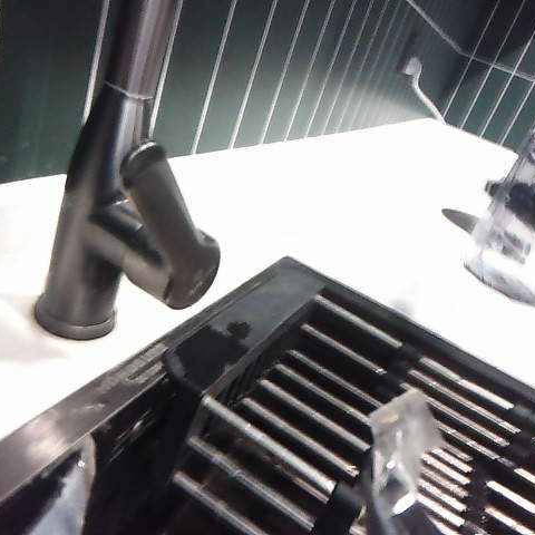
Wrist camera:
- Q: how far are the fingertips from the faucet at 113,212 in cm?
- 19.4 cm
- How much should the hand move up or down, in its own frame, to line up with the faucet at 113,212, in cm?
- 2.2 cm down
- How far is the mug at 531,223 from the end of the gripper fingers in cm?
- 33.7 cm
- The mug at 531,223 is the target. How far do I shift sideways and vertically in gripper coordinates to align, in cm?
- 19.0 cm right / 6.8 cm down
